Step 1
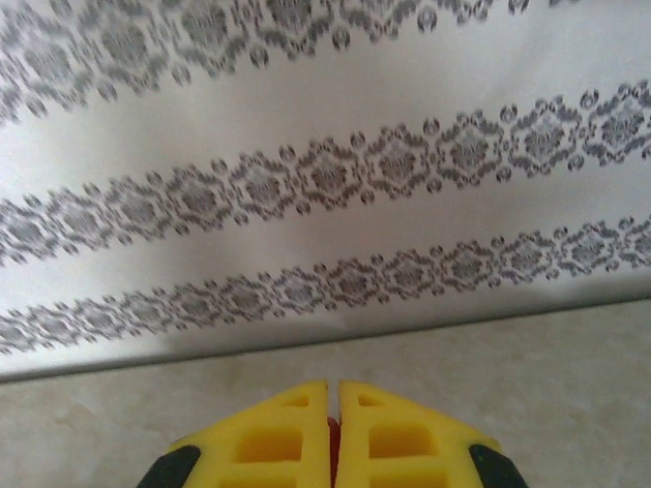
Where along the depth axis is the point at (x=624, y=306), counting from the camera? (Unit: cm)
42.6

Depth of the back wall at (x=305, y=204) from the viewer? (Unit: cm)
37.1

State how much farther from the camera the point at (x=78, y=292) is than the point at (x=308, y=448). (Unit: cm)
37.8

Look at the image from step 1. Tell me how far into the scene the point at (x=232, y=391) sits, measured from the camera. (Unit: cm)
44.4

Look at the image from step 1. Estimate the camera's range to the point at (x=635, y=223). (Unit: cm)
38.3

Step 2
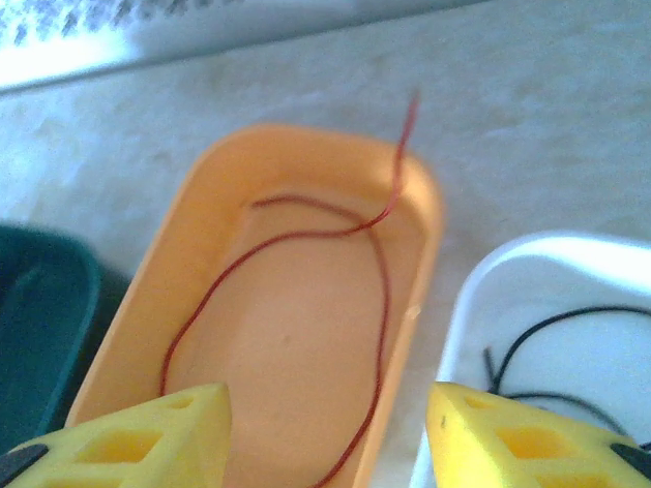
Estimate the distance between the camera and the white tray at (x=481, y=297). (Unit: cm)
20.3

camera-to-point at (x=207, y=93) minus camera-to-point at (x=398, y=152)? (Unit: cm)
14.7

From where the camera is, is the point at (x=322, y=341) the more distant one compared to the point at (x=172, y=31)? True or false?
False

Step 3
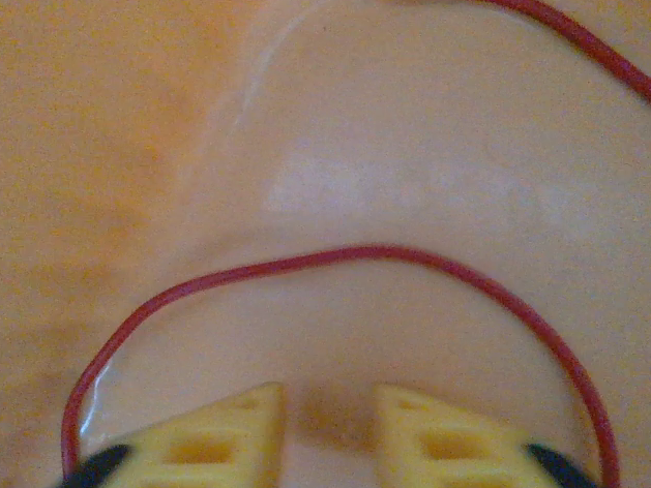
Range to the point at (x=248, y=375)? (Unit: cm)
10.2

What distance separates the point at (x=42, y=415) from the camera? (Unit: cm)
10.1

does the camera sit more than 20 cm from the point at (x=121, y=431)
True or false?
False

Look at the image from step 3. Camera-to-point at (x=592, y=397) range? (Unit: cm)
8.7

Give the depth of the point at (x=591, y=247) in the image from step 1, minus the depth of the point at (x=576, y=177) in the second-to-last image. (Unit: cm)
13.5

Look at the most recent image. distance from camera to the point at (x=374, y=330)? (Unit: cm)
9.7

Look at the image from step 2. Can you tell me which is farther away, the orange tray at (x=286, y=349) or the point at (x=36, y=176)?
point at (x=36, y=176)

